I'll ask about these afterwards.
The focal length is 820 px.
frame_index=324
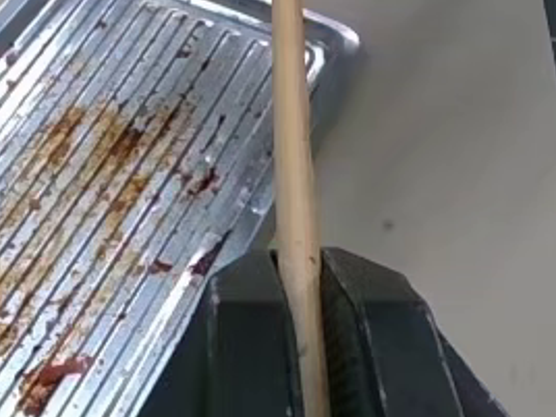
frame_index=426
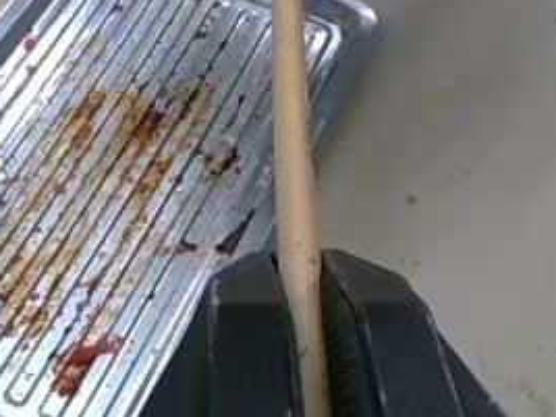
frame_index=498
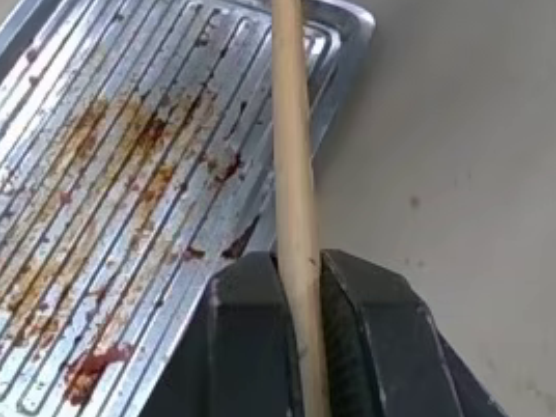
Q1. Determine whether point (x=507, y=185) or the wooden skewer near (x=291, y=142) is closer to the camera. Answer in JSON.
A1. {"estimate": "wooden skewer near (x=291, y=142)"}

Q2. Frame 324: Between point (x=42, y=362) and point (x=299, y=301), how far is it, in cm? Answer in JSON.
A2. {"estimate_cm": 16.9}

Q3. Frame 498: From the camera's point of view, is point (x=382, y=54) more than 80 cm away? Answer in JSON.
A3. {"estimate": false}

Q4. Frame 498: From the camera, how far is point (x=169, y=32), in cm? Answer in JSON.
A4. {"estimate_cm": 32.4}

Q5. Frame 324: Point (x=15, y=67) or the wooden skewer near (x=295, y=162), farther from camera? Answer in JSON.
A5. {"estimate": "point (x=15, y=67)"}

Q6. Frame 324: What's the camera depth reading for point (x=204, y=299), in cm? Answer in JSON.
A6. {"estimate_cm": 8.0}

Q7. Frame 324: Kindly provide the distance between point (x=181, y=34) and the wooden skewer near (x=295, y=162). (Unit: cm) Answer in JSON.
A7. {"estimate_cm": 22.4}

